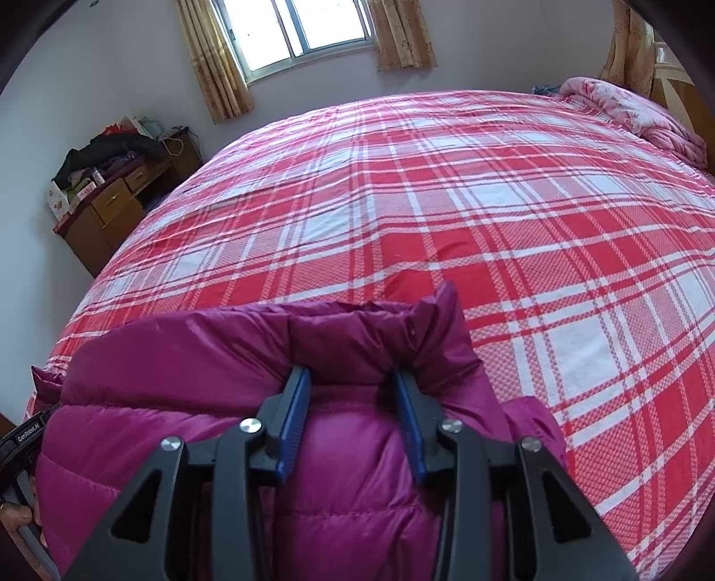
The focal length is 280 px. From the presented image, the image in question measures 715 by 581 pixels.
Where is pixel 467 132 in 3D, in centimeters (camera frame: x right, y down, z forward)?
(18.8, -27.2, 34.0)

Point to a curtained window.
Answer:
(294,27)

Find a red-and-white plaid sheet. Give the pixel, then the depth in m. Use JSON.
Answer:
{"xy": [447, 223], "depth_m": 0.194}

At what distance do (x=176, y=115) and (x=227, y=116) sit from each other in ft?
1.71

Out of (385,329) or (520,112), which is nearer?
(385,329)

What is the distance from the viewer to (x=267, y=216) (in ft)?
0.92

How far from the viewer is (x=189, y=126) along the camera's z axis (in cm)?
151.2

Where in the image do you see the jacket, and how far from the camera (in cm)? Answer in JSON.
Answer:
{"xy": [223, 349], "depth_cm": 12.2}

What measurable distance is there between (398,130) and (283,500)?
1.675 ft

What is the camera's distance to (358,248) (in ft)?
0.66

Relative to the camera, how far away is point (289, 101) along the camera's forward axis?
1473 mm

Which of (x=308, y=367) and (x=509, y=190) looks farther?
(x=509, y=190)

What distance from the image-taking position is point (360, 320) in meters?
0.12

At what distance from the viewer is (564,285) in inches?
5.18

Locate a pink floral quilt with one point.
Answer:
(626, 111)

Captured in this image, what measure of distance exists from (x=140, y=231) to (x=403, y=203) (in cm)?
54.0

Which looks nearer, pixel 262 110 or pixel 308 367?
pixel 308 367

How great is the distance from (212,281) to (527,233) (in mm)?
270

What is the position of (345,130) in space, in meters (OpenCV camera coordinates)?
(-0.009, -0.363, 0.485)

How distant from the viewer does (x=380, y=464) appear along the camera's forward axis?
0.09m

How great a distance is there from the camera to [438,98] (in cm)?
64.0
